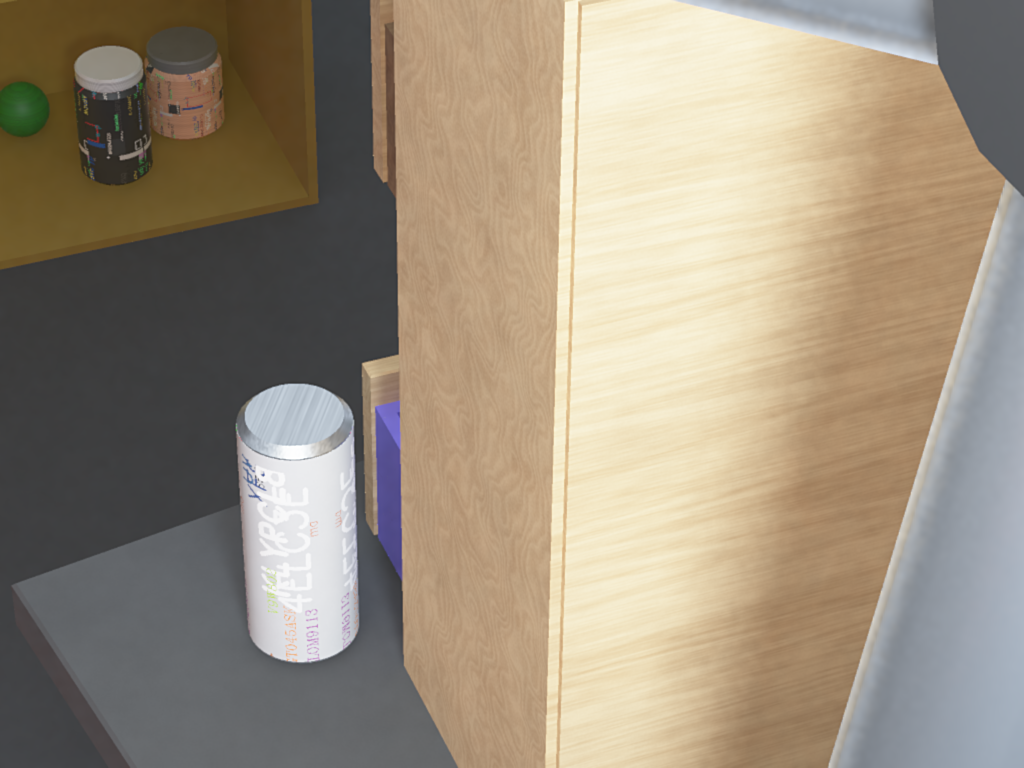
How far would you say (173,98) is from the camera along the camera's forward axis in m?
3.003

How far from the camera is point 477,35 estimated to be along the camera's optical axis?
1.095 metres

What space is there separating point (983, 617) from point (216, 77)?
224.5 cm

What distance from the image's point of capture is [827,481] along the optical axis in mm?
1185

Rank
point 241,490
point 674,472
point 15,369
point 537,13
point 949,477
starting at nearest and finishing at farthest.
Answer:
point 949,477, point 537,13, point 674,472, point 241,490, point 15,369

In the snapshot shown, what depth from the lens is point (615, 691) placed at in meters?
1.211

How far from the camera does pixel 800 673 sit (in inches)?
49.16

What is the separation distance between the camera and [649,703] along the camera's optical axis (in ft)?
4.014

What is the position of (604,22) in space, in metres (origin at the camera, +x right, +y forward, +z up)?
(0.031, 1.007, 0.122)

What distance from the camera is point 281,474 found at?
133.4 centimetres

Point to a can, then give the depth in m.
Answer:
(299, 522), 1.352 m

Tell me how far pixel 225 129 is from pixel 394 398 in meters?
1.677

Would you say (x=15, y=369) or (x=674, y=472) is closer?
(x=674, y=472)

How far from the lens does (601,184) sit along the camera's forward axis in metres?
1.048

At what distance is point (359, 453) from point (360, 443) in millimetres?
14

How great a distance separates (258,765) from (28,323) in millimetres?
1512

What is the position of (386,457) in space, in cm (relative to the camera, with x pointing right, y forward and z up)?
(-6.0, 141.9, -3.5)

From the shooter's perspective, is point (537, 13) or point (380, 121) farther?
point (380, 121)
